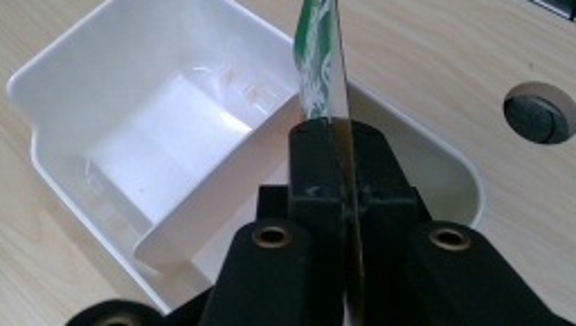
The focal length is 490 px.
**Where in the image do you see a white bin, and how far from the camera (in centimeters)?**
x=77, y=82, 29.6 centimetres

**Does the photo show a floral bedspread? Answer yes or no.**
no

